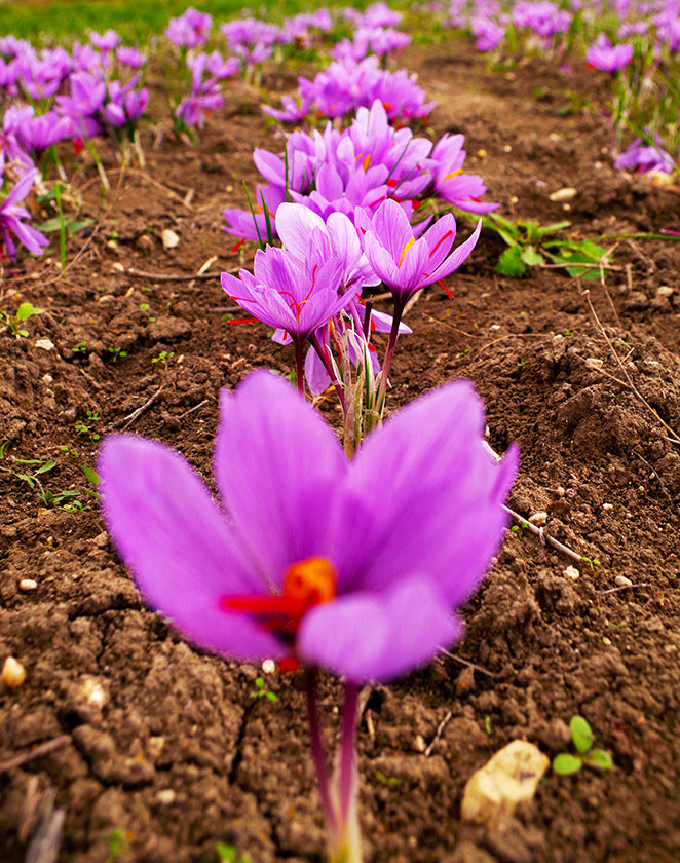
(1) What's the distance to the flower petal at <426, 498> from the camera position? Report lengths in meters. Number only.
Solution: 0.160
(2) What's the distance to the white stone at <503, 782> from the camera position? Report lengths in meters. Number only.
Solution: 0.197
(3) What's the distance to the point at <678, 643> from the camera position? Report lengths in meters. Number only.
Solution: 0.229
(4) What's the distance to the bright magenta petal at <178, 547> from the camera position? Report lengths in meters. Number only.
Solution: 0.159
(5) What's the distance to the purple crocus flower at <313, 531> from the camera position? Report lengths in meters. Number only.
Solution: 0.167
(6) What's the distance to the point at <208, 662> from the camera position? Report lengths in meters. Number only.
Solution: 0.225
